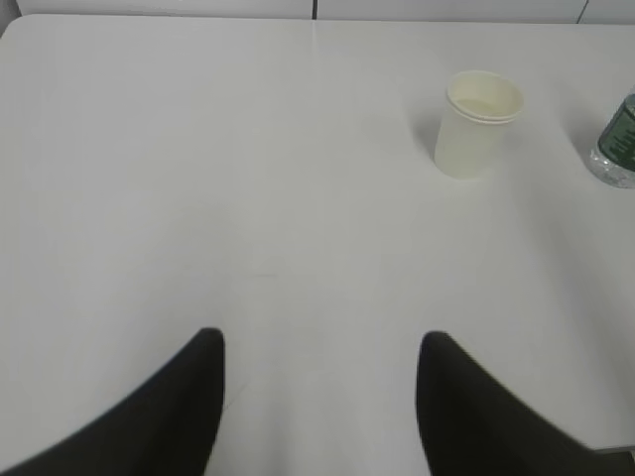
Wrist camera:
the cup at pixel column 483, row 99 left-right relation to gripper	right
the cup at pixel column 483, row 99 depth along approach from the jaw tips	14.8 in
